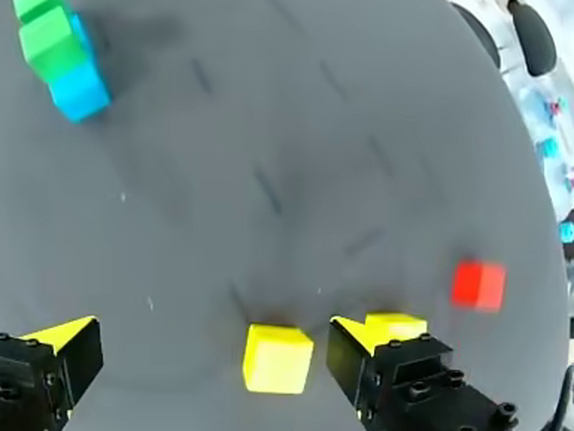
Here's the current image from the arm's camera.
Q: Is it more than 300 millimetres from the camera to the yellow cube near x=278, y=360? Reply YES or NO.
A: NO.
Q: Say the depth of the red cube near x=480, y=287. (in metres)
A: 0.191 metres.
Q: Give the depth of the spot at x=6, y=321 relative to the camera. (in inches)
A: 5.5 inches.
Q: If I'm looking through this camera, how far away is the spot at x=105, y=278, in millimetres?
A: 162 millimetres.
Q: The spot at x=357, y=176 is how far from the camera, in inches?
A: 8.0 inches.
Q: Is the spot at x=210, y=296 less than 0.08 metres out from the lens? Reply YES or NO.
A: NO.
